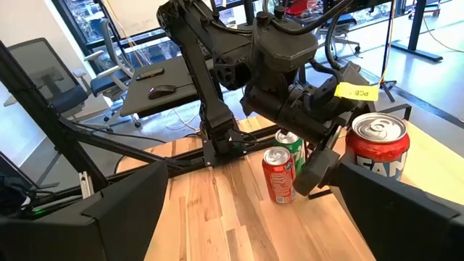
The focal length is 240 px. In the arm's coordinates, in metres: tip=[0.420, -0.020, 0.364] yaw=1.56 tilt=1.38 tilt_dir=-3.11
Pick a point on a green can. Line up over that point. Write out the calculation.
Green can: at (288, 141)
Going straight down, the gripper lands: below the image
Gap right in the image: about 0.049 m
Gap up in the image: about 0.332 m
Image right, in the arm's axes = (cos(yaw), sin(yaw)) = (cos(1.56), sin(1.56)) = (0.011, 1.000)
Image up, in the arm's axes = (-sin(yaw), cos(yaw)) = (-1.000, 0.011)
Move = gap right * image right + gap up * image up = 0.049 * (0.011, 1.000) + 0.332 * (-1.000, 0.011) = (-0.331, 0.053) m
Target = tip + move = (0.420, -0.020) + (-0.331, 0.053) = (0.089, 0.033) m
Length of the move = sqrt((-0.331)^2 + 0.053^2) = 0.335 m
Lined up already (within 0.02 m)? 0.335 >= 0.02, so no
